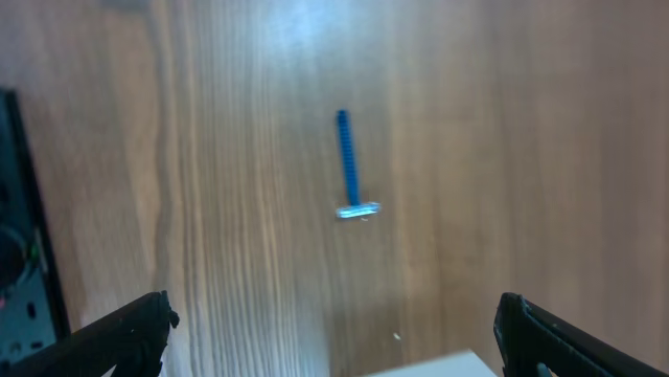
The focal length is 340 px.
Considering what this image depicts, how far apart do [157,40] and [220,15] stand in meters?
0.066

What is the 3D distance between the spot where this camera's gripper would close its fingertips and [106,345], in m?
0.053

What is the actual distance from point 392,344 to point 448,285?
0.098m

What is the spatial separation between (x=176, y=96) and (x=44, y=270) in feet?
0.699

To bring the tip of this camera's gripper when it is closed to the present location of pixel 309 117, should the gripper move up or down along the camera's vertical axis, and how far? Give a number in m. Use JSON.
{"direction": "up", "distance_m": 0.109}

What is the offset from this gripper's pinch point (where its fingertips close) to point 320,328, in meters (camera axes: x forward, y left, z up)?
(0.291, 0.016, -0.125)

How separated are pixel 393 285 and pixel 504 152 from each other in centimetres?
20.6

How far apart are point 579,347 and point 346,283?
0.332m

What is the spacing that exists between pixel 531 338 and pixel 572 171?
43.0cm

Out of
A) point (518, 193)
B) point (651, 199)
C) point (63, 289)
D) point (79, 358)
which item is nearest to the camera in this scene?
point (79, 358)

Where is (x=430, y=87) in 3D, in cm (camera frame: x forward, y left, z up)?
(37.9, -10.6, 11.4)

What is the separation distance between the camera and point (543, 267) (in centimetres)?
42.9

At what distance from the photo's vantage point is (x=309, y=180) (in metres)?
0.367

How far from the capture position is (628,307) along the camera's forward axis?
1.506ft

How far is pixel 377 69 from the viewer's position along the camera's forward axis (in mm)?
367

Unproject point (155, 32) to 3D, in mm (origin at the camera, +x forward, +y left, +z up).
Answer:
(327, 175, 152)

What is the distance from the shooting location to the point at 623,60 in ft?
1.373

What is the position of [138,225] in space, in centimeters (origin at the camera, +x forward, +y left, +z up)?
(34.2, 20.0, -3.7)

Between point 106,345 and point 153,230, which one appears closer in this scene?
point 106,345

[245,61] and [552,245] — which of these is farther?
[552,245]

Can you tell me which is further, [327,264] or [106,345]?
[327,264]

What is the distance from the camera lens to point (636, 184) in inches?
17.35

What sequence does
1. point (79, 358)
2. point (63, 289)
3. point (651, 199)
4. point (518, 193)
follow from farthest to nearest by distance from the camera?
1. point (651, 199)
2. point (518, 193)
3. point (63, 289)
4. point (79, 358)

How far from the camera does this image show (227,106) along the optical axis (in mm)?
345

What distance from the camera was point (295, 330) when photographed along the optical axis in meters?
0.382

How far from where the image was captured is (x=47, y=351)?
0.063m

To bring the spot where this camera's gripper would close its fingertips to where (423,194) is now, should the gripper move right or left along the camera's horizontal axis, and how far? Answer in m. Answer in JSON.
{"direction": "right", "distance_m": 0.103}
